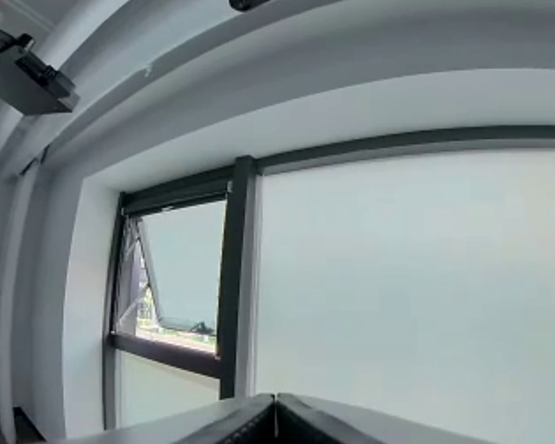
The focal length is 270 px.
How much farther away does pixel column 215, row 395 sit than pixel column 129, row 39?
Around 0.256 meters
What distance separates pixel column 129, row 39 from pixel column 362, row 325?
Around 1.249 meters
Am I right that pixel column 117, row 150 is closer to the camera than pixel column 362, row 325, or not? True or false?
False
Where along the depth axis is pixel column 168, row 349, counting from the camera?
Around 1.092 meters
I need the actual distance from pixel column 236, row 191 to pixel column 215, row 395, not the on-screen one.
Around 0.907 meters
